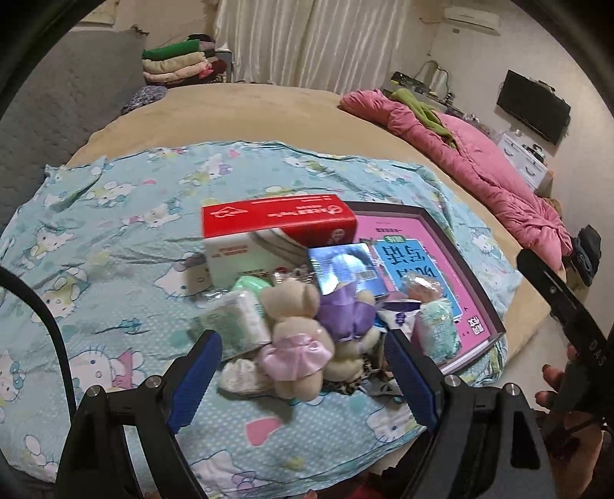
**How far does point (407, 81) lie from the point of view of this shot? A rough figure will do.**
Approx. 87 inches.

**How much distance separates the camera from the blue printed sheet at (115, 238)? A rough figure will do.**
Approx. 11 inches.

**I need to know: is point (415, 204) nearer the camera than the teddy bears at (303, 330) is? (Y/N)**
N.

**Point (163, 301) and point (423, 259): which is further from the camera?**
Point (423, 259).

**Can you tell if point (342, 426) is more than 4.7 inches away from the camera? (Y/N)**
Y.

**From the camera, how far is point (277, 271)? A rough figure will do.**
Approx. 11 inches.

**the depth at point (410, 437)? A rough figure will do.**
Approx. 8 inches.

**how far the blue printed sheet at (115, 238) from the teddy bears at (303, 330)
A rough figure will do.**
Approx. 12 inches.

